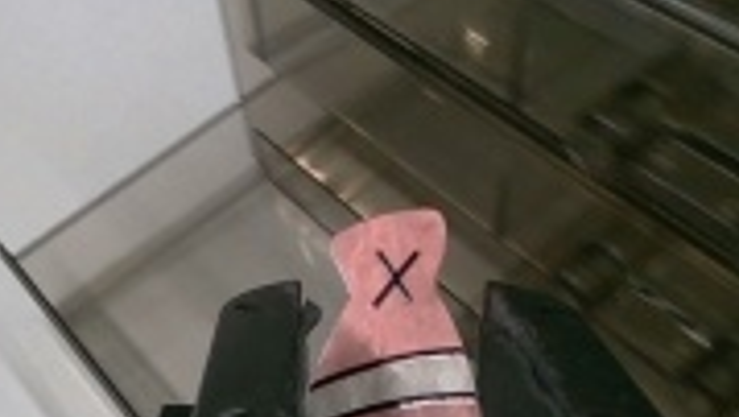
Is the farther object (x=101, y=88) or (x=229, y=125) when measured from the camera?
(x=101, y=88)

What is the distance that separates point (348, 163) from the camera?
20.6 centimetres

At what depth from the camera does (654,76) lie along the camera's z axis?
0.12 metres

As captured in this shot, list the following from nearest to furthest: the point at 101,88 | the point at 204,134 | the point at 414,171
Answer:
the point at 414,171, the point at 204,134, the point at 101,88

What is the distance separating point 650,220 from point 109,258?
5.01 inches

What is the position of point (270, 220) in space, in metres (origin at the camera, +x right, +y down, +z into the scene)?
(-0.025, 0.003, 0.224)

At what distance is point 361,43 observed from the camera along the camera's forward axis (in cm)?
17.3

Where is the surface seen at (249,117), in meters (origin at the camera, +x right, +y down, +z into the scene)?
(-0.029, -0.021, 0.216)

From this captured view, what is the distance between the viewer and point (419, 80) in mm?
165

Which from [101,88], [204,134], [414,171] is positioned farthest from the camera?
[101,88]

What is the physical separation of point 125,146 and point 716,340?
0.17 metres

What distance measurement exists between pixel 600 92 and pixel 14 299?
0.15m

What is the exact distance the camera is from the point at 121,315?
209 mm

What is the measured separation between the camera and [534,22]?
135mm

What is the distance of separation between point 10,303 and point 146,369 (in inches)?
1.73

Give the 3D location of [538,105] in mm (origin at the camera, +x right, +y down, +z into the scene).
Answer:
(26, -16, 143)

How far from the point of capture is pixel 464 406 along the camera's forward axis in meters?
0.09

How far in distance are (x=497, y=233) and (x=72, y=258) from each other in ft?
0.32

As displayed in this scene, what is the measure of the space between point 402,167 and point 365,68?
0.02 m

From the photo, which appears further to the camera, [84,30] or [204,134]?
[84,30]

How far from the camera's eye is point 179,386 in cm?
19.6

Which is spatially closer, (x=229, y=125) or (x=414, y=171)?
(x=414, y=171)

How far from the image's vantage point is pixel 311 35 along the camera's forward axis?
185mm
